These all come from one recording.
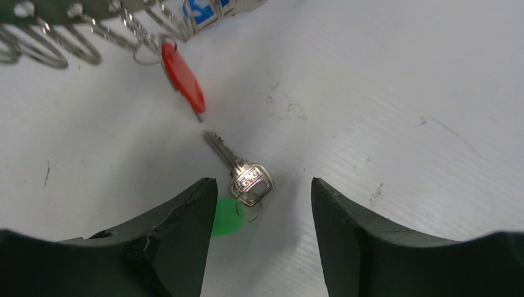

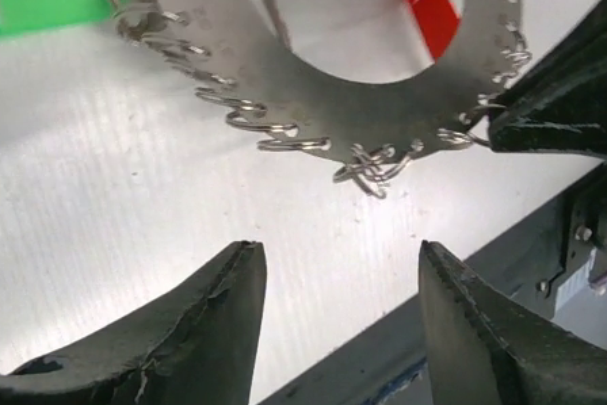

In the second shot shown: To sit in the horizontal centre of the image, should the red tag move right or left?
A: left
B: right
A
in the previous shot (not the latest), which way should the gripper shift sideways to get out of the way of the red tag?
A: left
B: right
B
